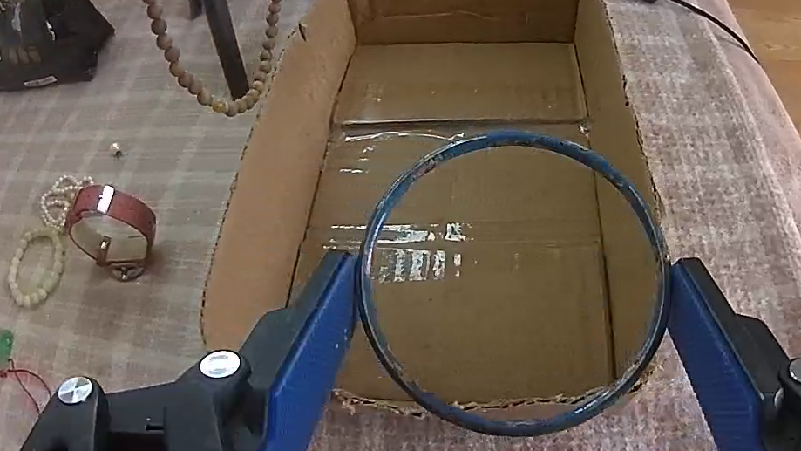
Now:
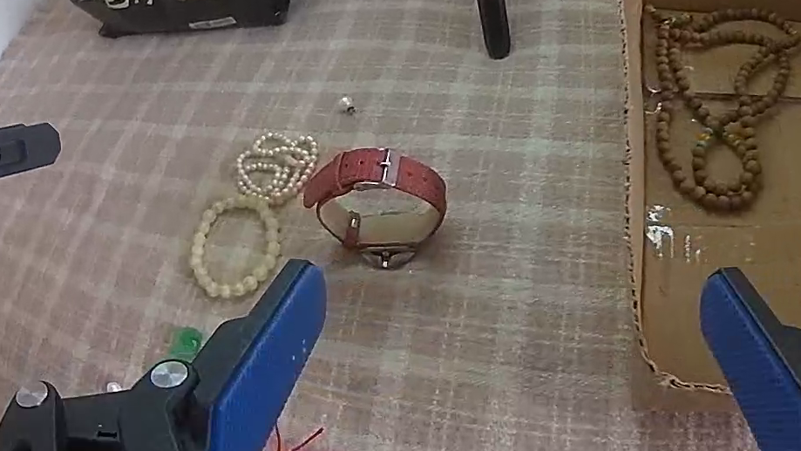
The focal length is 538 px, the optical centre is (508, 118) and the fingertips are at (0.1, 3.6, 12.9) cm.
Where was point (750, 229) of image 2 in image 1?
[402, 247]
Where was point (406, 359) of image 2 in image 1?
[128, 351]
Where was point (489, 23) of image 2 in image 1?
[229, 72]
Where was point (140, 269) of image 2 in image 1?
out of view
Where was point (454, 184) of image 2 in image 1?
[176, 212]
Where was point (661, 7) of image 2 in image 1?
[372, 43]
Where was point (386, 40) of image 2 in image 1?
[156, 91]
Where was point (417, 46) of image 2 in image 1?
[176, 95]
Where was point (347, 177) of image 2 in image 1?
[78, 208]
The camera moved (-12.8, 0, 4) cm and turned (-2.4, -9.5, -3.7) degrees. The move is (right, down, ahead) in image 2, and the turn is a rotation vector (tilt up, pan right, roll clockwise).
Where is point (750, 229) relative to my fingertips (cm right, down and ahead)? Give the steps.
Match in image 1: (402, 247)
Lens distortion: too large to triangulate
Depth by eye ≈ 22.6 cm
Right of the camera ≈ 11.2 cm
Down from the camera ≈ 5.1 cm
Offset = (right, down, depth) − fingertips = (11.2, 5.1, 22.6) − (0.1, 3.6, 12.9) = (11.1, 1.5, 9.7) cm
Between the fingers? no
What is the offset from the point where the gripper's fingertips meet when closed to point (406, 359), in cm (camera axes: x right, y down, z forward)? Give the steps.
Match in image 1: (128, 351)
Lens distortion: too large to triangulate
Depth by eye ≈ 20.8 cm
Right of the camera ≈ -4.3 cm
Down from the camera ≈ 10.2 cm
Offset = (right, down, depth) − fingertips = (-4.3, 10.2, 20.8) − (0.1, 3.6, 12.9) = (-4.4, 6.6, 7.9) cm
Between the fingers? no
